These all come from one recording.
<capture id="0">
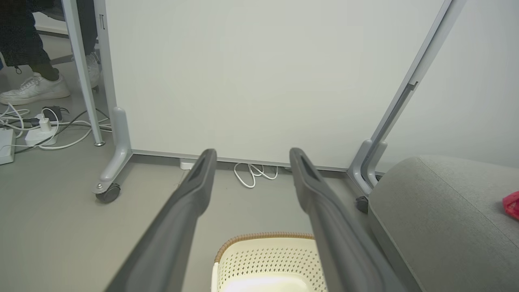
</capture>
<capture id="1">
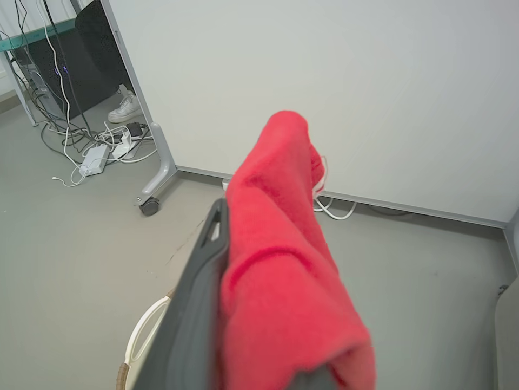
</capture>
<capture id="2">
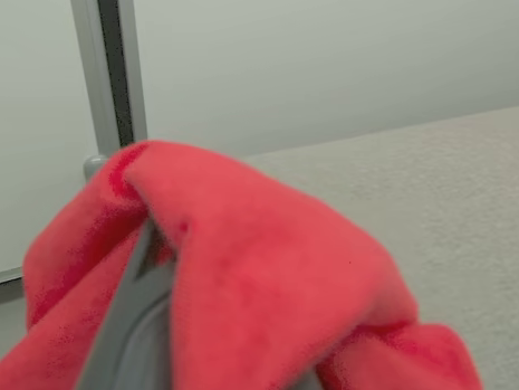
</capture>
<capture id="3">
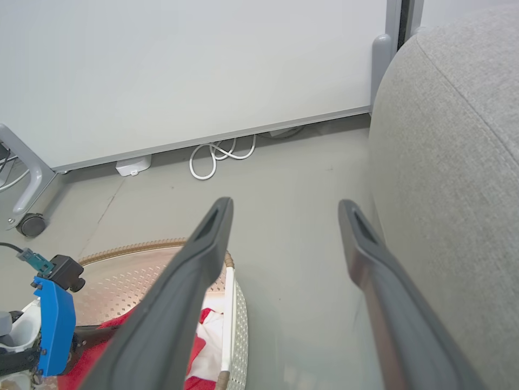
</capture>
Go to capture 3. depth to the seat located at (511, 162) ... 0.14 meters
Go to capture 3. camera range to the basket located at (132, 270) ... 0.44 meters
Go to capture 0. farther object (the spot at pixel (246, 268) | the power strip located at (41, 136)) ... the power strip located at (41, 136)
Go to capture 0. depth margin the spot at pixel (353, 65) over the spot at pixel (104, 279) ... 0.21 meters
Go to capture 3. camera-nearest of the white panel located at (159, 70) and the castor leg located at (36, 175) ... the white panel
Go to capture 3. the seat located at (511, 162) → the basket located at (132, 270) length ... 0.49 meters
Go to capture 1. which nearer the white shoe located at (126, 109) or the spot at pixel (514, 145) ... the spot at pixel (514, 145)
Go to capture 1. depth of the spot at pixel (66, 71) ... 1.38 meters
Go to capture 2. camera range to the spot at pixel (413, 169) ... 0.50 meters
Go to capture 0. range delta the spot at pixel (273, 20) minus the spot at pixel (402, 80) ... -0.14 meters
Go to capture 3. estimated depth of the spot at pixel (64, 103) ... 0.66 meters
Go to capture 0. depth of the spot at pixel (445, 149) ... 0.90 meters
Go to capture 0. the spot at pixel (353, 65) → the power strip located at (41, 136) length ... 1.23 meters
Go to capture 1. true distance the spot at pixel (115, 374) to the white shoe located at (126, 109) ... 1.39 meters
